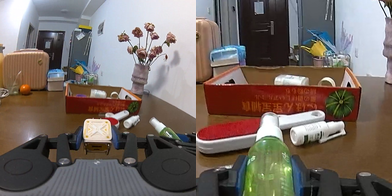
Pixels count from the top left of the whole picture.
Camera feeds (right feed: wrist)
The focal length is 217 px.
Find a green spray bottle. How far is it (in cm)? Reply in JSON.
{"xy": [270, 172], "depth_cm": 11.6}
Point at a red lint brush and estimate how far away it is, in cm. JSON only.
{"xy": [236, 133], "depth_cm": 32.3}
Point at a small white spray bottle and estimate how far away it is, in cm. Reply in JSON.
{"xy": [316, 130], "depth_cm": 33.2}
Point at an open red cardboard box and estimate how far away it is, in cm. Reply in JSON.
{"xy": [283, 103], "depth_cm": 42.4}
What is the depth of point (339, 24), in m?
2.663
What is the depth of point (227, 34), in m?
4.189
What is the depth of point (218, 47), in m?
0.807
